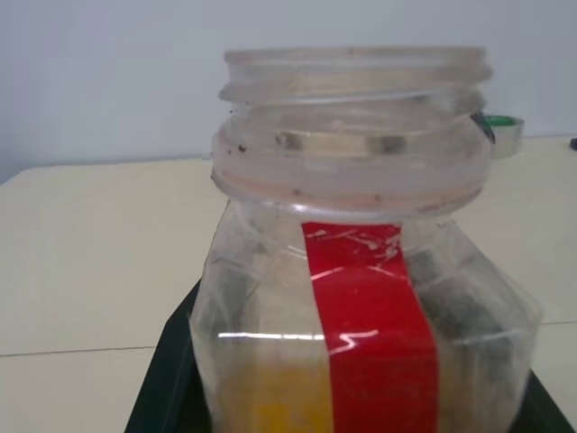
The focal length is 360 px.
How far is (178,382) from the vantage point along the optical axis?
0.198 ft

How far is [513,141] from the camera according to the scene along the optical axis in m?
0.461

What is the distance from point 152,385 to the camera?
6.1cm
